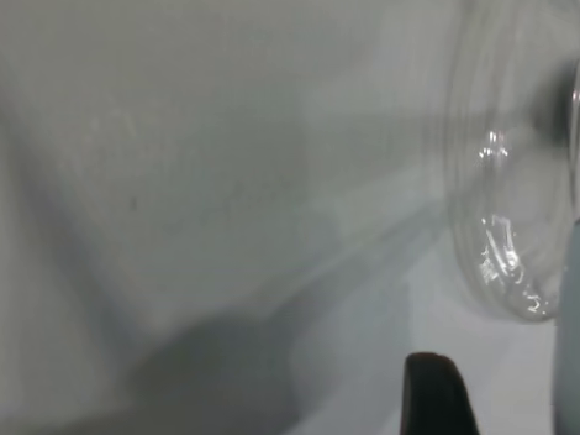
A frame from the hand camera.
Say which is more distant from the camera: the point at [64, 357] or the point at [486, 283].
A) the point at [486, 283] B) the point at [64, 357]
A
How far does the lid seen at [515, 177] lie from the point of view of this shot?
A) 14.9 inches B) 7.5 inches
B
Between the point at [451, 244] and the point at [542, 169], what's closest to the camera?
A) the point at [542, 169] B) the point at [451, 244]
B
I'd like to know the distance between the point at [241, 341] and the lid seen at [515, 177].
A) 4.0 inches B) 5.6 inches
A
